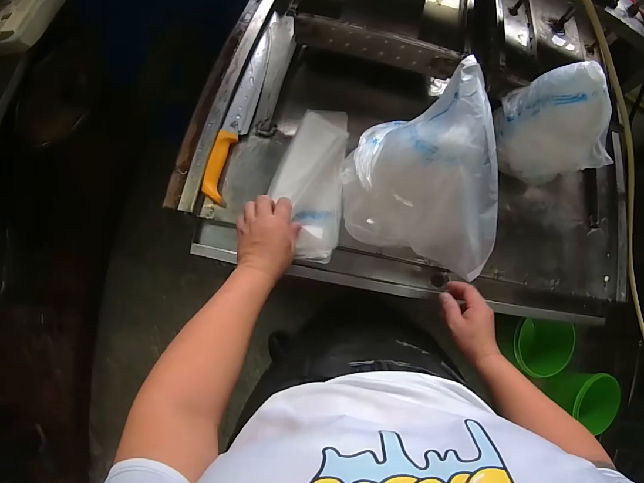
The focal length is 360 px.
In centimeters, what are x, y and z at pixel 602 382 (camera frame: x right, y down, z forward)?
(112.9, 57.8, 106.2)

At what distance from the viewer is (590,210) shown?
2.245 feet

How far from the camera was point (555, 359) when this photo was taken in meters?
1.084

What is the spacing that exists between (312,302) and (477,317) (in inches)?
36.18

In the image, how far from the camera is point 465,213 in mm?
333

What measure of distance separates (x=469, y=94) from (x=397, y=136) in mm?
103

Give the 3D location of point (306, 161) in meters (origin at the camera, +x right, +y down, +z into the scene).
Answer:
(-0.028, -0.141, 0.628)

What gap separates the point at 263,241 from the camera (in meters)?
0.543

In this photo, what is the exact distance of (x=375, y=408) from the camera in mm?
273

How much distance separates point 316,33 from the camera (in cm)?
62.7

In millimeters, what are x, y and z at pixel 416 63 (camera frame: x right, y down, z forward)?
(181, -358, 645)

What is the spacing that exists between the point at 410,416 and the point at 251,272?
32.7cm

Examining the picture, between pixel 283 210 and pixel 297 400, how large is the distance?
327 mm

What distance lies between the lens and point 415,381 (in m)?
0.308

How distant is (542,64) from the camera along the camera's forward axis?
24.10 inches

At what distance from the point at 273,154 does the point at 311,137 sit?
7.9 centimetres

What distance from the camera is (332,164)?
2.071ft
